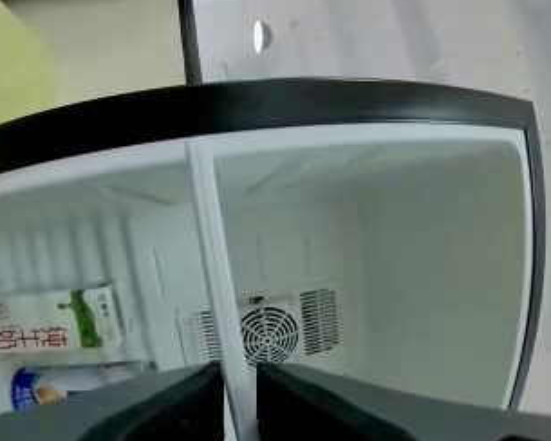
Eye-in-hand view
Which is at a greater distance from the camera, the fan vent at (270, 329) or the surface at (246, 396)? Answer in JSON.
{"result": "fan vent at (270, 329)"}
Camera-to-shelf at (221, 295) range (cm)? Answer in JSON.
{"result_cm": 9.4}
Distance of the fan vent at (270, 329) relative to the milk carton at (55, 319) (cm)? Answer in JSON.
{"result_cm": 22.8}
Find the depth of the milk carton at (55, 319). Answer in cm. Answer in JSON.
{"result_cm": 16.1}
How far does the camera sit from the surface at (154, 20) (cm)? Answer in JSON.
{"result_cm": 43.4}
In three-dimensional space, how far apart are the surface at (338, 214) and the shelf at (221, 295) (cm)? Answer in JSON.
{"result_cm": 26.9}
